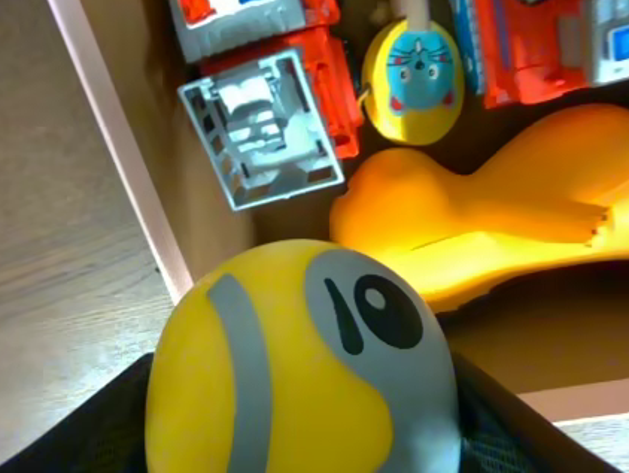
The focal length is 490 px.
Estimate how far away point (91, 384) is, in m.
0.301
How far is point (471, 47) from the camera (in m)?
0.185
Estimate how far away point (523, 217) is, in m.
0.161
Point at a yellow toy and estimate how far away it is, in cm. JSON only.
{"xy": [303, 375], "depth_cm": 6.9}
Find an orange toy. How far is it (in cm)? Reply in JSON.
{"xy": [585, 196], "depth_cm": 15.9}
